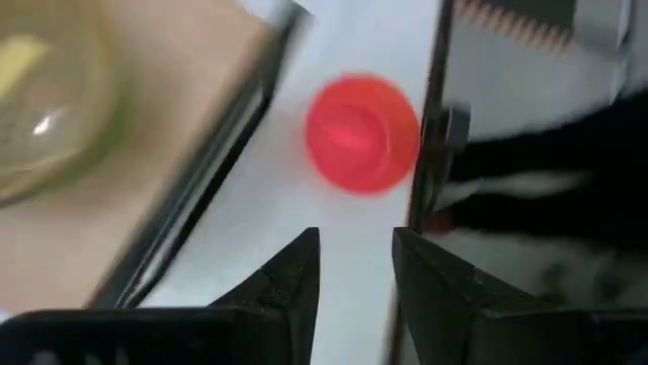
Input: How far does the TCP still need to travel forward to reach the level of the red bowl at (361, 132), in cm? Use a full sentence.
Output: Along the gripper's pointing direction, the red bowl at (361, 132) lies ahead of the fingertips by 29 cm.
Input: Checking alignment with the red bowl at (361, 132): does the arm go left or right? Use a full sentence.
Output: In this image, the red bowl at (361, 132) sits on the gripper's right.
